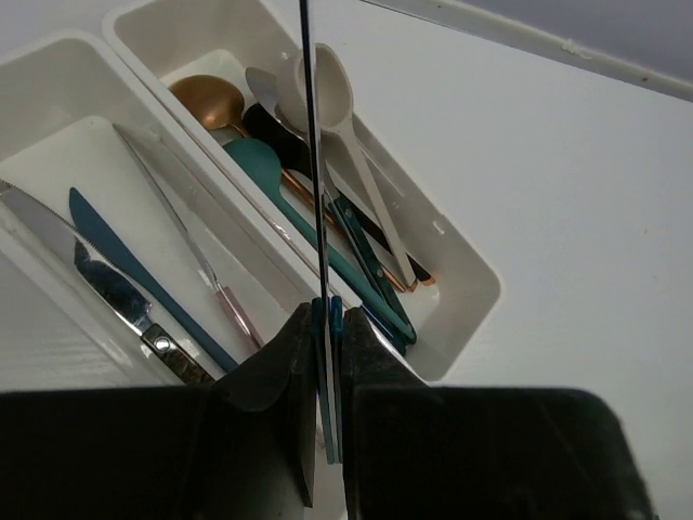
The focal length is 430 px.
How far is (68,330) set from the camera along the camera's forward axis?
22.7 cm

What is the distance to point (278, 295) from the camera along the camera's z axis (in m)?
0.263

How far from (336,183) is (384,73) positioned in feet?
0.460

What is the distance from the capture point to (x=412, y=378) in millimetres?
83

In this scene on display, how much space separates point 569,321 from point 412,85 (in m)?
0.252

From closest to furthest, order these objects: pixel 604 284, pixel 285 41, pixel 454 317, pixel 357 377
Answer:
1. pixel 357 377
2. pixel 285 41
3. pixel 454 317
4. pixel 604 284

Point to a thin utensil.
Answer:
(315,130)

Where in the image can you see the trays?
(482,293)

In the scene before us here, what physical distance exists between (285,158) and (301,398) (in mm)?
220

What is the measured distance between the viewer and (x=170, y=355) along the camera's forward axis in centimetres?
23.5

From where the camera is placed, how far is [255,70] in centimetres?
26.1

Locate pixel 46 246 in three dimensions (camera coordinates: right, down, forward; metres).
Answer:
(-0.164, -0.011, 0.226)

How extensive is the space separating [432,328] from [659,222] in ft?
1.125

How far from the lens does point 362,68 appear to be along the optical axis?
13.81 inches

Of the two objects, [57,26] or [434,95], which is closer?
[57,26]

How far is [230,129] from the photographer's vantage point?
273 mm

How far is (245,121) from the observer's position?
0.269 m

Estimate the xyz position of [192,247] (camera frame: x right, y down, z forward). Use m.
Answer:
(-0.096, -0.011, 0.259)

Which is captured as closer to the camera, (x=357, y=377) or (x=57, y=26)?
(x=357, y=377)
